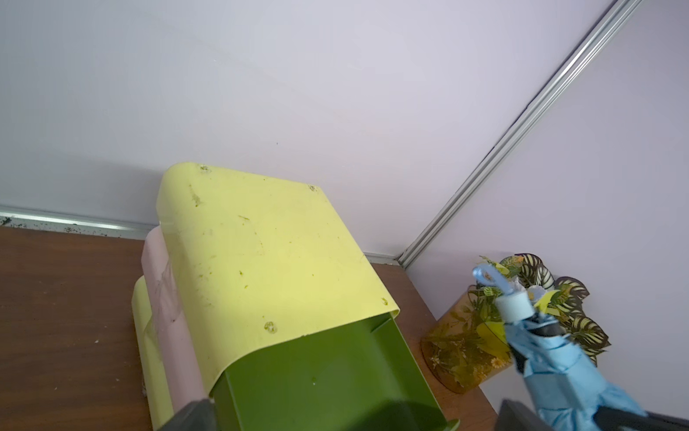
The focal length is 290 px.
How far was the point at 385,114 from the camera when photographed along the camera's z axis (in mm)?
572

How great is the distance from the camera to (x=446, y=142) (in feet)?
2.264

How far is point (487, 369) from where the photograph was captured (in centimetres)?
55.8

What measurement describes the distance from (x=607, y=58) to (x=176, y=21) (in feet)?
2.568

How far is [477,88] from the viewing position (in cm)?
62.3

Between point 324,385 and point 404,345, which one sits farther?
point 404,345

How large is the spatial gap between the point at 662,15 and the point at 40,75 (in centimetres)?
97.5

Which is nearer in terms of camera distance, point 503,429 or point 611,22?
point 503,429

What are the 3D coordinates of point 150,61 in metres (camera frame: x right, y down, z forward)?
(-0.239, -0.175, 0.380)

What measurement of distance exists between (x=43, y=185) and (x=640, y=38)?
3.399 ft

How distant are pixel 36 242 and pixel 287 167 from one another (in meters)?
0.360

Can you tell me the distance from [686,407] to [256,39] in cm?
83.8

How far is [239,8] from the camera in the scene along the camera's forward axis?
381mm

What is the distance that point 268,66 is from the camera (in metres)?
0.438

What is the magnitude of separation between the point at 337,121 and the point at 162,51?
26.8 centimetres

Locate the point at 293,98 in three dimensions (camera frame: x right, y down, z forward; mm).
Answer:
(-80, -171, 482)

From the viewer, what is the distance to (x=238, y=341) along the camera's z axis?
7.69 inches

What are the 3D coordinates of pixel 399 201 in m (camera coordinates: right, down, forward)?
(0.142, -0.030, 0.759)

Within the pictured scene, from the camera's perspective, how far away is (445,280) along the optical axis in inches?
31.85

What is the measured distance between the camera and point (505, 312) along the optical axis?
29.8cm

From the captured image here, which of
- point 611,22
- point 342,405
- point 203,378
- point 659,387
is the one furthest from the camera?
point 611,22

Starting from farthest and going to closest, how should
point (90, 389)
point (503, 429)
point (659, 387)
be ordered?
point (659, 387) → point (90, 389) → point (503, 429)

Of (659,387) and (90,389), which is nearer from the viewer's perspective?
(90,389)
